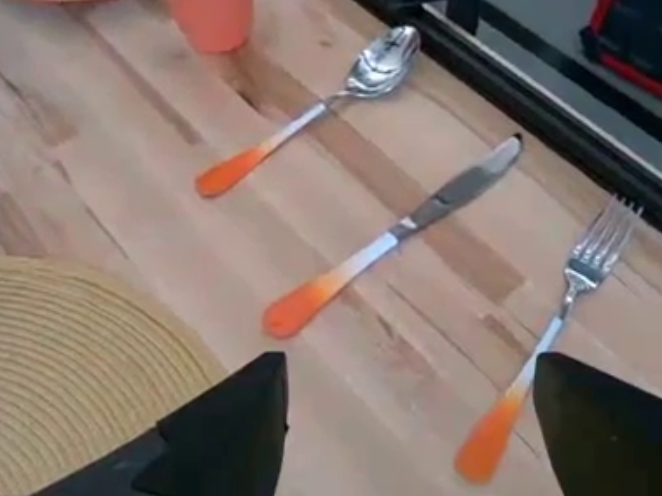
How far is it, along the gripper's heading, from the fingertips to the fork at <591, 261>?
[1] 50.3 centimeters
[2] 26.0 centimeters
2
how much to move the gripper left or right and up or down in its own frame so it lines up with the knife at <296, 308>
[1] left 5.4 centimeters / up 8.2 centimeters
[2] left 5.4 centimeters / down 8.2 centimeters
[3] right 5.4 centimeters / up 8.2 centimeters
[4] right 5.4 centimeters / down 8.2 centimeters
2
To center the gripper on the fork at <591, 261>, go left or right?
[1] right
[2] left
1
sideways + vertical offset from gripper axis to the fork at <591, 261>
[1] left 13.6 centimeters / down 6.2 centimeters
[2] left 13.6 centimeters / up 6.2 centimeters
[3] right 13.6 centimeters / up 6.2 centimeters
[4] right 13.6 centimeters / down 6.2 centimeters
4
